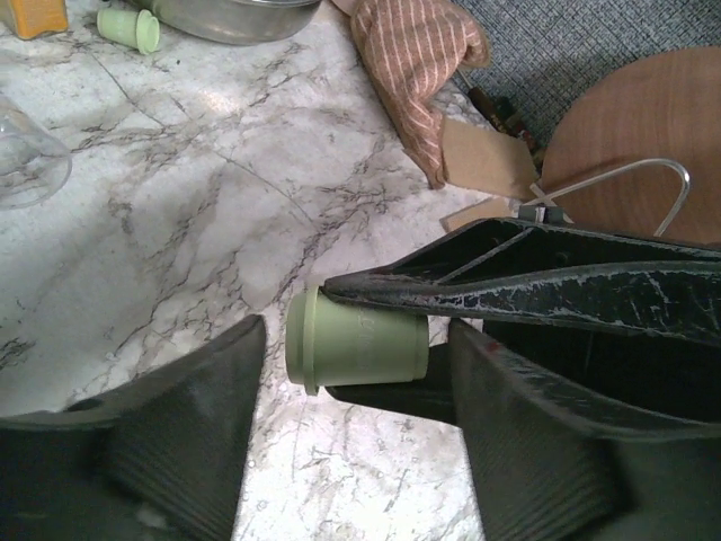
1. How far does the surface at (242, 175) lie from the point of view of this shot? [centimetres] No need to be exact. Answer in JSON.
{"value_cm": 39}
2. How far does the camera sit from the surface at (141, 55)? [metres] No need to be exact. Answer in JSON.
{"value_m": 0.40}
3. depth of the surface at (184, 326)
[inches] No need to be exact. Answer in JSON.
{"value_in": 13}
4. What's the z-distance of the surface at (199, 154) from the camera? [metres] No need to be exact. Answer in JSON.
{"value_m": 0.38}
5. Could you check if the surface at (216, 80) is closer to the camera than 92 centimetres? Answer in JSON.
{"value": true}
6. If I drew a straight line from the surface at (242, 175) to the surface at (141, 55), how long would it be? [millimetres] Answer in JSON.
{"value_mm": 150}
